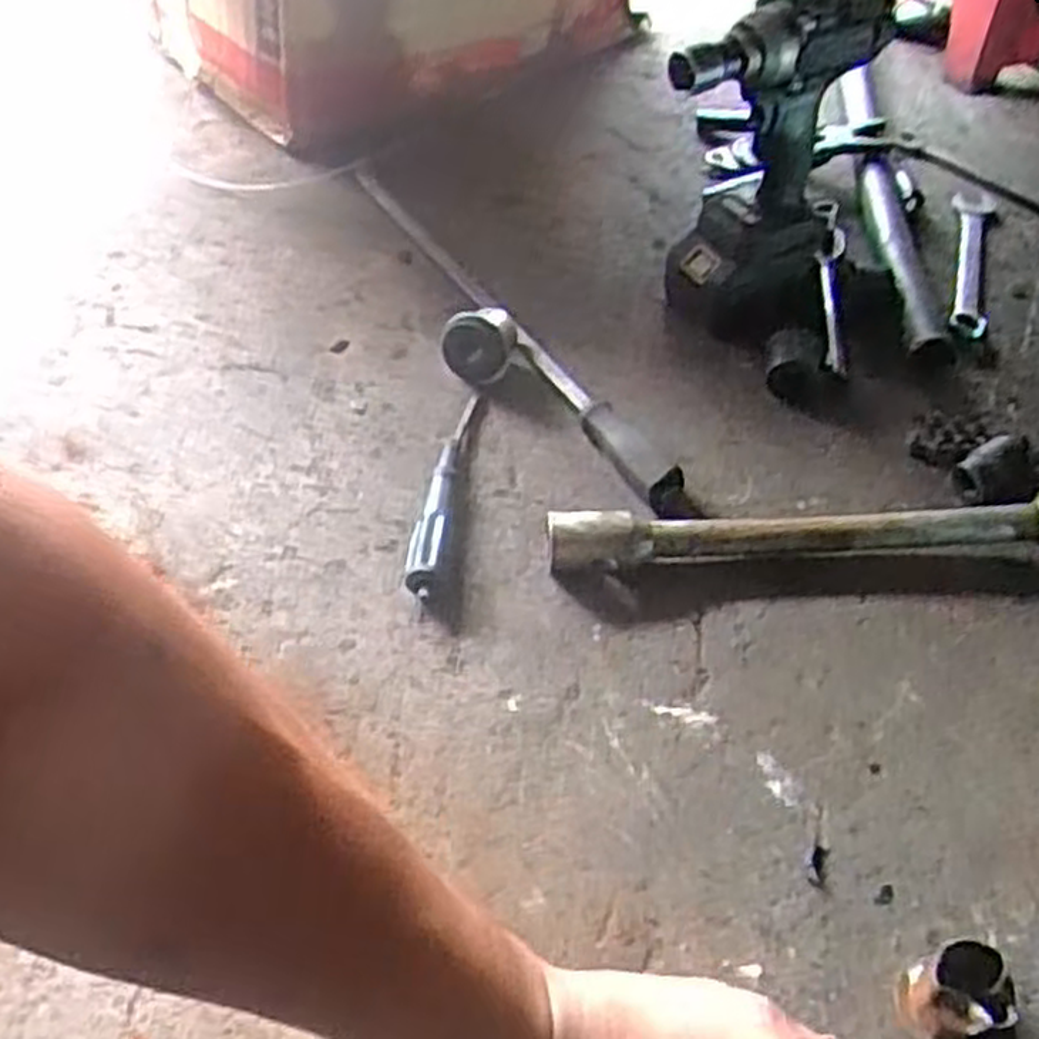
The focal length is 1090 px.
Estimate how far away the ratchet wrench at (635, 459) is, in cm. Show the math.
Edge pixels: (452, 315), (679, 517)
True span across the view ≈ 22.6 cm
Apparent span = √((679 − 452)² + (517 − 315)²) = 304 px
Depth = focal length × true span / apparent span = 1090 × 22.6 / 304 = 81.0 cm
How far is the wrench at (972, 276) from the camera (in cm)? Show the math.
Edge pixels: (973, 200), (971, 341)
True span across the view ≈ 12.6 cm
Apparent span = √((973 − 971)² + (341 − 200)²) = 141 px
Depth = focal length × true span / apparent span = 1090 × 12.6 / 141 = 97.4 cm
